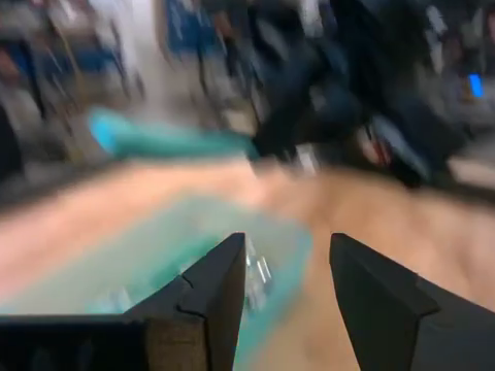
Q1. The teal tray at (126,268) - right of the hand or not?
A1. No

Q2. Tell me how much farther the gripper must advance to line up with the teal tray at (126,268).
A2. 24.9 cm

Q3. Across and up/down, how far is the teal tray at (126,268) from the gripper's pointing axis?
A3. Left 17.1 cm, down 17.3 cm

